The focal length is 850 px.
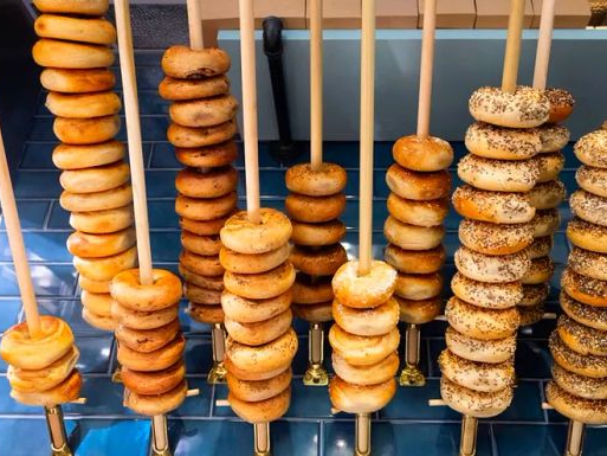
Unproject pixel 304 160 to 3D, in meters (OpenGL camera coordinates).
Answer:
(0.00, 0.14, -1.72)

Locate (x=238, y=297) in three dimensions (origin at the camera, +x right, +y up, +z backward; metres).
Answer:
(-0.09, -0.09, -1.14)

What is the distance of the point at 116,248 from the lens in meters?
1.27

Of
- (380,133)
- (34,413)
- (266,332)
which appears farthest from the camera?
(380,133)

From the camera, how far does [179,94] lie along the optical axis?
3.74ft

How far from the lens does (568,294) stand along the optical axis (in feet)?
3.83

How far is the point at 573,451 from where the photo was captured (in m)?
1.30

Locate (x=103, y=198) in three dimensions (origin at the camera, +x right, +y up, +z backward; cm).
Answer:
(-28, 4, -122)

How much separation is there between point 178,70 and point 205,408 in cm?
57

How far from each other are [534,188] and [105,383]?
77 centimetres

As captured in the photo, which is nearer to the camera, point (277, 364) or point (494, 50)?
point (277, 364)

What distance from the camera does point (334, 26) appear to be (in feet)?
5.18

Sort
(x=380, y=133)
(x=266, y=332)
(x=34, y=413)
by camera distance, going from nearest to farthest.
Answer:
(x=266, y=332), (x=34, y=413), (x=380, y=133)

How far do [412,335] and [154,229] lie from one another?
21.7 inches

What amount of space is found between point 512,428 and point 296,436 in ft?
1.14

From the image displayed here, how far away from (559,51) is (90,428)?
1.05 m

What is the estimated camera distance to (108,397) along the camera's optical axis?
1424mm

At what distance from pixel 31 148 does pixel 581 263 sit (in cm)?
114

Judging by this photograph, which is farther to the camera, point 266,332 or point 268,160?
point 268,160

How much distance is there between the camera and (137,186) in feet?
3.52

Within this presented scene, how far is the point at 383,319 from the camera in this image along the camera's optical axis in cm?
113

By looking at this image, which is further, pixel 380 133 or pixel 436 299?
pixel 380 133

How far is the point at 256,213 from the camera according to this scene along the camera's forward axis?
1.10 meters
